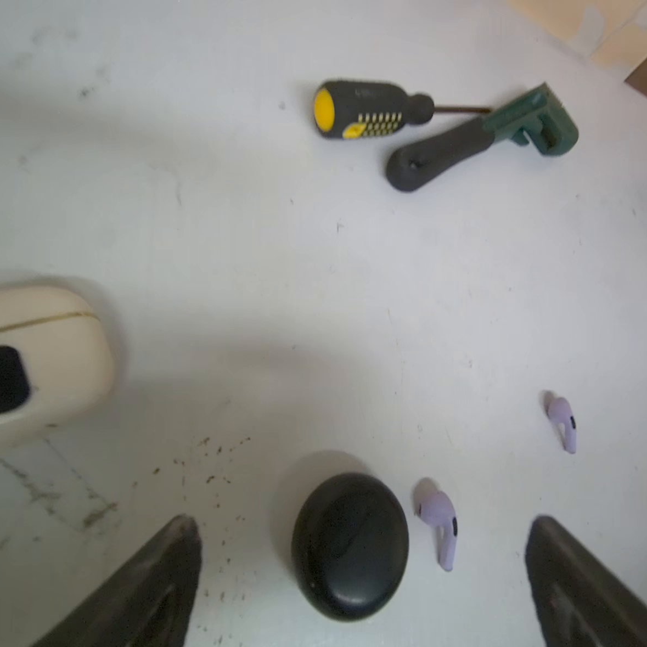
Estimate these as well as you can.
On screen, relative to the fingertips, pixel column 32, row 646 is lower.
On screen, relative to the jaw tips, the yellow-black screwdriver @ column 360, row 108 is higher.
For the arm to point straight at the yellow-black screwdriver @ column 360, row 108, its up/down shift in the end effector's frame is 9.8 cm up.
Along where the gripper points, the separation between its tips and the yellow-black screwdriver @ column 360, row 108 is 17.5 cm.
